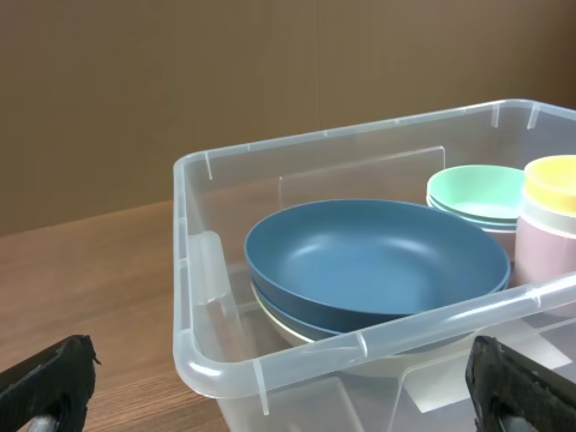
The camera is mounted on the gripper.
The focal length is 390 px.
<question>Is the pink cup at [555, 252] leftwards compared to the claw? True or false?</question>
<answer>false</answer>
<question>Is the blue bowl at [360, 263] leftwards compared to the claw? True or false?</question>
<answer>false</answer>
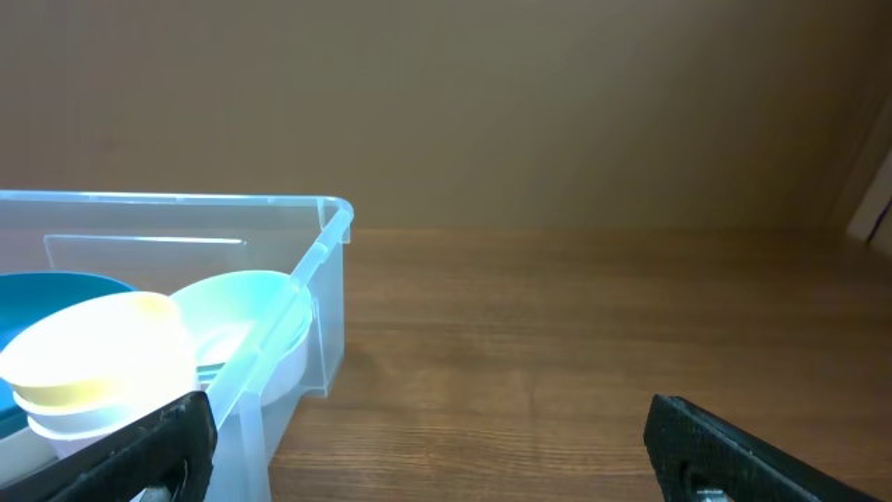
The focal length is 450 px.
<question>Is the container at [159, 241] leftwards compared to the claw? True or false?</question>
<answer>true</answer>
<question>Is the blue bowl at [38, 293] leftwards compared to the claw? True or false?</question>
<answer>true</answer>
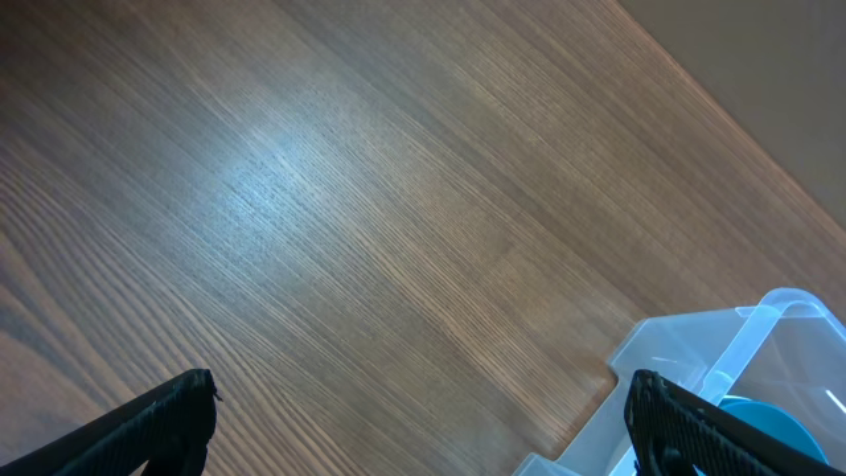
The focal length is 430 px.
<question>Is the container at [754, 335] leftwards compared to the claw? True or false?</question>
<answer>false</answer>
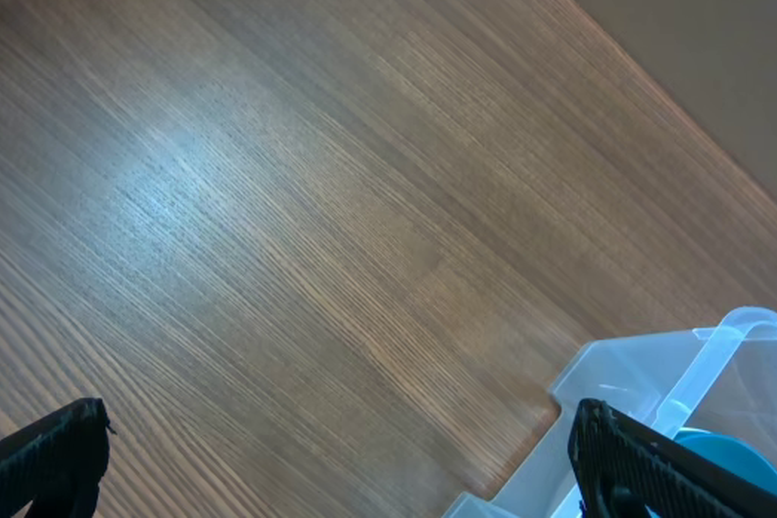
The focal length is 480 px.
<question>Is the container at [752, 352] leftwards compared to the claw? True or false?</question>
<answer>false</answer>
